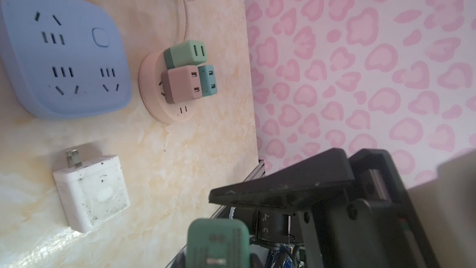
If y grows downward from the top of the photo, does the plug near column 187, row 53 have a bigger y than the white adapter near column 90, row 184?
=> No.
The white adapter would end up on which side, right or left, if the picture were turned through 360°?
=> Left.
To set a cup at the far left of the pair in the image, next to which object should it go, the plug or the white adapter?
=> The white adapter.
